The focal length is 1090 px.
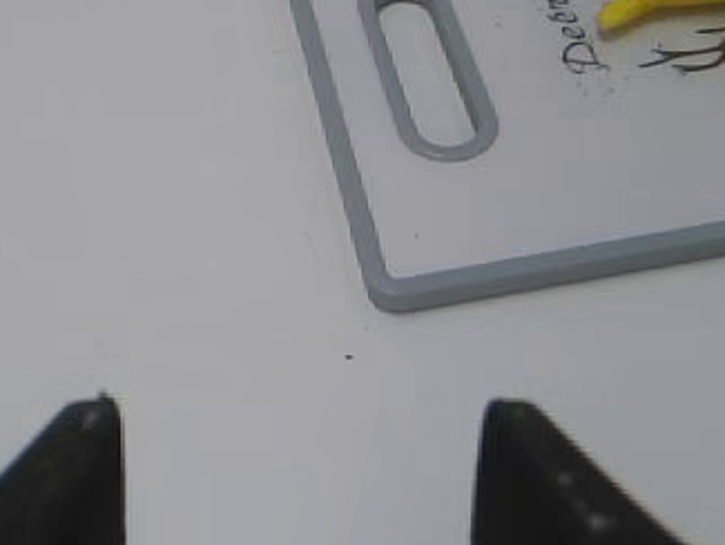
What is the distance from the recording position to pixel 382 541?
1.135 ft

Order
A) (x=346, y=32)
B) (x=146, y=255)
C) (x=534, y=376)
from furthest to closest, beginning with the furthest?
1. (x=346, y=32)
2. (x=146, y=255)
3. (x=534, y=376)

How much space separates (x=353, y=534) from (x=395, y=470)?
2.5 centimetres

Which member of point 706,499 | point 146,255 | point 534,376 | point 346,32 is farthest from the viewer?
point 346,32

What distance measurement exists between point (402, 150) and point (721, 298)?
126mm

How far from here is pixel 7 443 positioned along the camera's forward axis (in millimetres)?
104

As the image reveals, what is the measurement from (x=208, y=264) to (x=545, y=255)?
0.12 m

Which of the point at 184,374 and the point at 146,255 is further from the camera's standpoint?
the point at 146,255

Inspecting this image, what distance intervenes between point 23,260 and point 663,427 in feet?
0.77

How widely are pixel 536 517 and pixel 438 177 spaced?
1.025 ft

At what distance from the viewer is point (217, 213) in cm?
41.7

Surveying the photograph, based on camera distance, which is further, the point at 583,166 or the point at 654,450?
the point at 583,166

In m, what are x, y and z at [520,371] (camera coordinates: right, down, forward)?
(0.053, 0.033, 0.379)

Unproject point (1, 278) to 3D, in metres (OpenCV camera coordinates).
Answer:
(-0.135, 0.002, 0.401)

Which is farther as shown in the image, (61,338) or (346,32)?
(346,32)

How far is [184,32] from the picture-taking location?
0.47 metres

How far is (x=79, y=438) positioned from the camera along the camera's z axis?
0.373 feet

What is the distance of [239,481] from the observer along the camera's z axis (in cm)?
35.7

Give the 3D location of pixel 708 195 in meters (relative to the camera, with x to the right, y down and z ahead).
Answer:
(0.126, -0.029, 0.413)

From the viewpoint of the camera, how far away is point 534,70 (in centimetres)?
44.9

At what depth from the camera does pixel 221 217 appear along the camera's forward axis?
0.42 meters

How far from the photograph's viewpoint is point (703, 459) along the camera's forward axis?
1.187 feet

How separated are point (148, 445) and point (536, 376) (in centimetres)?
13.2
